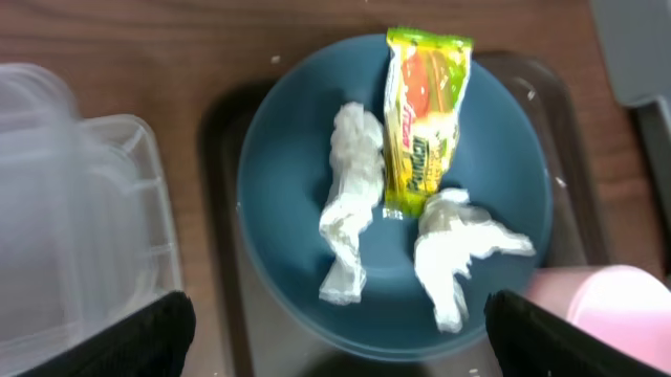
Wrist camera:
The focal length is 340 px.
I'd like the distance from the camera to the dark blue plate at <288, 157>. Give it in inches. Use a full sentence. The distance from the camera to the dark blue plate at <288, 157> is 9.5 inches.
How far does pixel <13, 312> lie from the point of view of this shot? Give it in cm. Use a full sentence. Relative to the camera, pixel <13, 312> sits at a depth of 19.4 centimeters.
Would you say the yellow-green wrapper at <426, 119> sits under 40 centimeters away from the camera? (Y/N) Y
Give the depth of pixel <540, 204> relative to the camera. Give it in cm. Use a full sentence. Pixel <540, 204> has a depth from the camera of 22.3 centimeters.
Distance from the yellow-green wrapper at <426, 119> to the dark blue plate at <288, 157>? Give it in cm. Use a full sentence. The estimated distance from the yellow-green wrapper at <426, 119> to the dark blue plate at <288, 157> is 10.0 centimeters.
